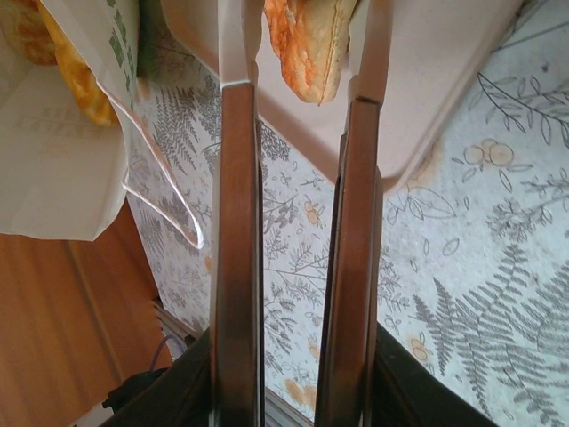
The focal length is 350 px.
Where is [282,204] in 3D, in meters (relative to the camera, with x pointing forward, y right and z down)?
(0.269, -0.003, -0.010)

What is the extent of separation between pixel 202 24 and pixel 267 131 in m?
0.103

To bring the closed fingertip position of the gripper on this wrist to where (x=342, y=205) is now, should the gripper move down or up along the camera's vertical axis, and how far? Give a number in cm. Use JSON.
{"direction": "up", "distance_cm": 3.5}

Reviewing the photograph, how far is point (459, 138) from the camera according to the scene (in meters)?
0.147

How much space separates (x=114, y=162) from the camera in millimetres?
331

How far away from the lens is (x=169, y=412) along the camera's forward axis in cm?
5.8

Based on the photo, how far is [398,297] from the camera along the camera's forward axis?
0.204m

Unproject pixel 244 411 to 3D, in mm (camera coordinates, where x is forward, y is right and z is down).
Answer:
(71, -9, 40)

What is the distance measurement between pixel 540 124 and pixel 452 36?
47 mm

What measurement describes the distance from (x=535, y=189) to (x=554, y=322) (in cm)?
5.6

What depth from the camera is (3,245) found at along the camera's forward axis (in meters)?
0.630

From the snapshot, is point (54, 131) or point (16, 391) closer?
point (54, 131)

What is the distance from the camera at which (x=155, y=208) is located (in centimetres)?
51.6

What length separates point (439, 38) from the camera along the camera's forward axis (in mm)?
138

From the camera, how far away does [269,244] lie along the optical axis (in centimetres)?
30.3

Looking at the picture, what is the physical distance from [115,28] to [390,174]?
189 mm

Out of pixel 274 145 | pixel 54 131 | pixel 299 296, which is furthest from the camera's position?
pixel 54 131

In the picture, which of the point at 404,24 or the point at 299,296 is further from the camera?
the point at 299,296

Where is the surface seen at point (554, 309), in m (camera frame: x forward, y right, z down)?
(0.139, 0.109, 0.037)

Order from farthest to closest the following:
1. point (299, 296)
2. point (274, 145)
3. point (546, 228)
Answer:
1. point (299, 296)
2. point (274, 145)
3. point (546, 228)

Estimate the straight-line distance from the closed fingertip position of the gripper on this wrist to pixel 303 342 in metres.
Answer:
0.230

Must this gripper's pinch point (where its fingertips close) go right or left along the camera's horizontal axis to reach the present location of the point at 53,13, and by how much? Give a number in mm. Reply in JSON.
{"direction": "left", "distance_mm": 104}

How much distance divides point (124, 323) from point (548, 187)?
82.4cm

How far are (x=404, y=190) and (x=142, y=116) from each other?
0.398m

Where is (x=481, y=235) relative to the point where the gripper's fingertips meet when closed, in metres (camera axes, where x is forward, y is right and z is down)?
(0.058, 0.085, -0.024)

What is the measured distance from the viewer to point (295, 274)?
0.285 meters

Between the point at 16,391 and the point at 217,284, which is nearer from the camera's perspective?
the point at 217,284
